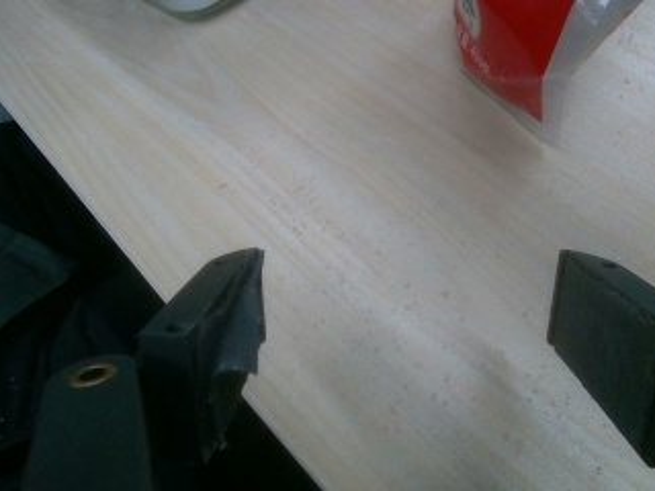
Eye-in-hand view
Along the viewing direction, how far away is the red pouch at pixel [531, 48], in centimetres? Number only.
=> 13.1
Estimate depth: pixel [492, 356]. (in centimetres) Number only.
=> 12.7
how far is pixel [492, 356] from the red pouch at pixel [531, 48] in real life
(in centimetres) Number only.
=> 9.4
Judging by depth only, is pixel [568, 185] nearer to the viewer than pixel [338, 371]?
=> no
